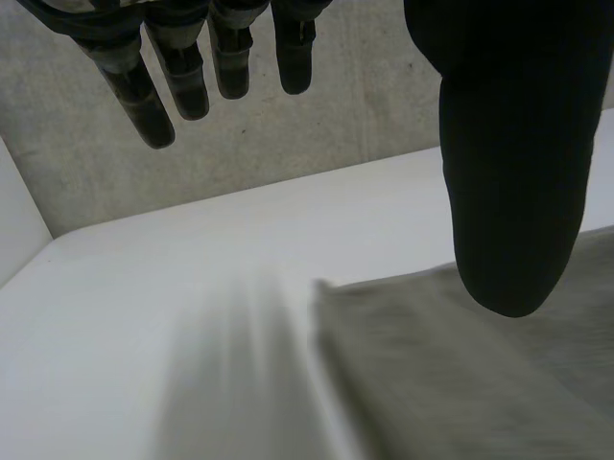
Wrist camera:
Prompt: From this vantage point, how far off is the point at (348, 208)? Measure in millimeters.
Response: 498 mm or so.

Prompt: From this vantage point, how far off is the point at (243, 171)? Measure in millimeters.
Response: 664 mm or so.

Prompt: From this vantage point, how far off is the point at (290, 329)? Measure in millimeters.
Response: 285 mm or so.

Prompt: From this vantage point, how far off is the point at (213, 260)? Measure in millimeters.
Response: 423 mm or so.

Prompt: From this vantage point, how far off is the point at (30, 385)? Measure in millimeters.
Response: 282 mm or so.

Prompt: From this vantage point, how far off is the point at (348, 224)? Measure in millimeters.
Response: 446 mm or so.

